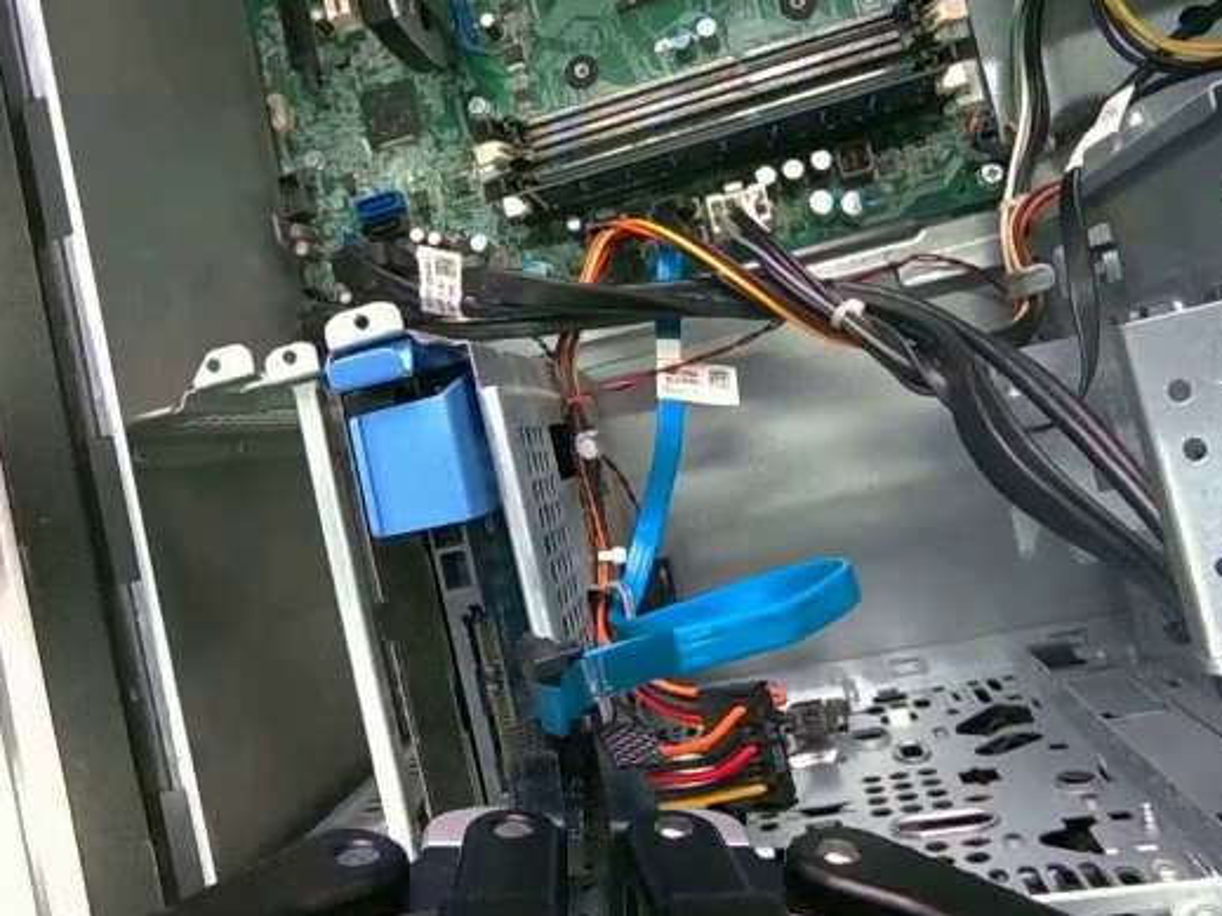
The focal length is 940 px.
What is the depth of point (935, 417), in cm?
31.5
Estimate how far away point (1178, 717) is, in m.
0.24
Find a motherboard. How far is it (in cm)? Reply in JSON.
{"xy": [530, 36], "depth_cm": 33.3}
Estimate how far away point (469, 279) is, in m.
0.27
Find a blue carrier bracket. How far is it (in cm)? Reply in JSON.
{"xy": [775, 608], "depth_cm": 17.8}
